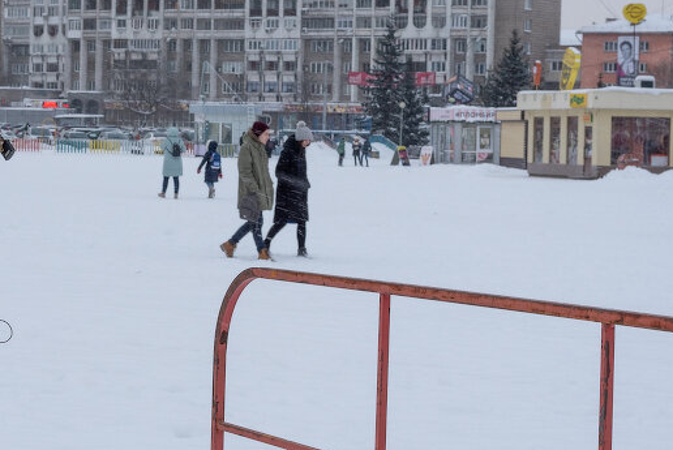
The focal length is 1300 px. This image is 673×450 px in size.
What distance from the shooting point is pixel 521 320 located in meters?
11.0

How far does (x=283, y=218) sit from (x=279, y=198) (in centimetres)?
23

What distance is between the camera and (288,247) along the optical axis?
17.0 metres

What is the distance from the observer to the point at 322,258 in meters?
15.6

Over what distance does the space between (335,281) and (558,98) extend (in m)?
52.4

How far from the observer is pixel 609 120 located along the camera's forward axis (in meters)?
53.5

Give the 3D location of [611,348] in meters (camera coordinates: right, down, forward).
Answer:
(0.59, 0.27, 2.91)

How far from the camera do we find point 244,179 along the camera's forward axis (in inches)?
599

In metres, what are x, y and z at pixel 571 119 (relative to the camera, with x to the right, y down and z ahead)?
(9.59, -4.35, 54.77)

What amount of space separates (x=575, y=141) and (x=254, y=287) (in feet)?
140

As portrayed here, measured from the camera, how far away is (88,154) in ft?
220

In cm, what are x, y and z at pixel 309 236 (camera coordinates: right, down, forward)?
(-40, 17, 1917)

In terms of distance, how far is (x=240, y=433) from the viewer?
3592 mm

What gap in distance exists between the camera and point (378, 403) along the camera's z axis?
11.2ft

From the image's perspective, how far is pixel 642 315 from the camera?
265cm
